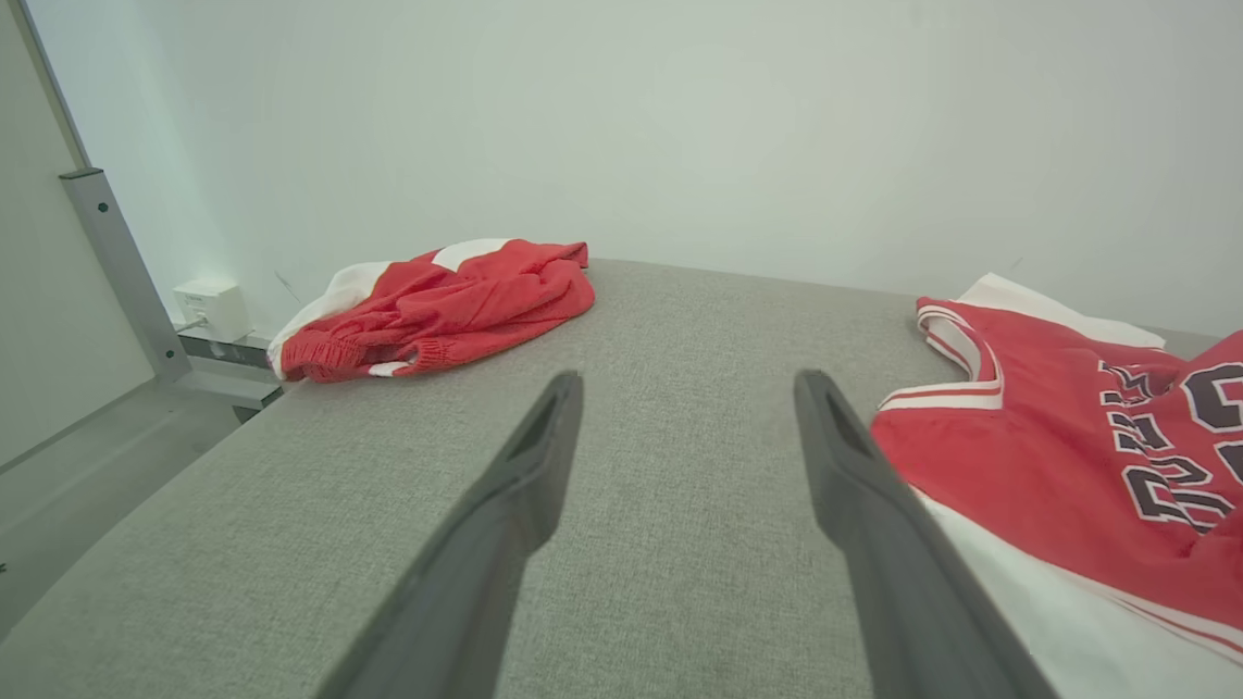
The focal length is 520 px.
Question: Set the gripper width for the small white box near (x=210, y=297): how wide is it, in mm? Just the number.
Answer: 89

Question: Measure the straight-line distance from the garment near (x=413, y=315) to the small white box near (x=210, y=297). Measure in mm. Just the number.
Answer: 722

